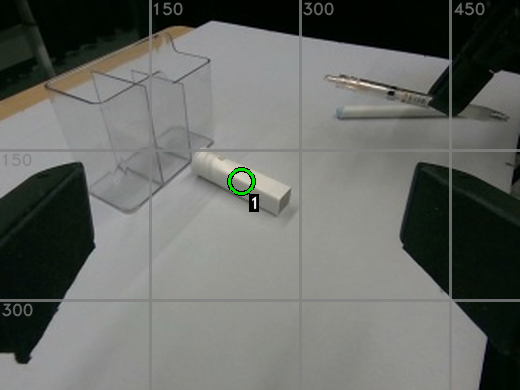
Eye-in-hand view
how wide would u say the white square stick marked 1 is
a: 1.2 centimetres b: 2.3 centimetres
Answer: b: 2.3 centimetres
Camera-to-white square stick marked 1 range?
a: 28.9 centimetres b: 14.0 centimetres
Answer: a: 28.9 centimetres
